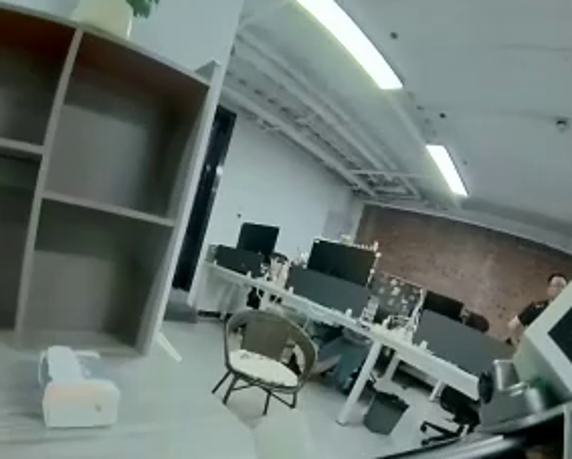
- How far does point (93, 162) lie from the point of view of this shot? In metres, please.
- 0.51 metres
- Find which of point (27, 346) and point (209, 322) lies farther from the camera.
- point (209, 322)
- Measure how much further back point (348, 197) is relative to point (182, 336). In metres, please.
- 2.58 metres
- Please estimate how far point (348, 197) lies from point (411, 435). In metres, please.
- 3.61 metres
